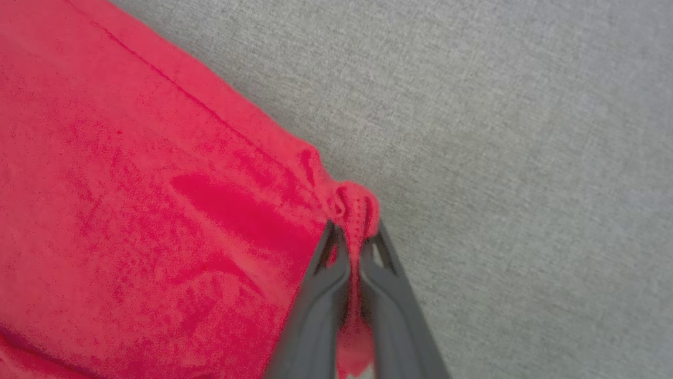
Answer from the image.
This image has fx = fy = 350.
Is pixel (375, 73) in excess of 10cm from the lens? Yes or no?
=> Yes
Pixel (578, 298) is how far from the camera? Roughly is fine.
=> Its depth is about 16cm.
Pixel (287, 198) is less than 10cm from camera, true? Yes or no?
=> No
i need the depth for pixel (604, 84)
Roughly is fine.
=> Looks like 17cm.
What is the depth value of pixel (668, 347)? Roughly is fine.
=> 16cm, roughly.
Tell me the distance between the camera and pixel (290, 281). Roughly is fine.
=> That's 15cm.
I need the actual distance from pixel (287, 198) to pixel (578, 298), not the on-screen one. Roughly is fine.
=> Best guess: 14cm.
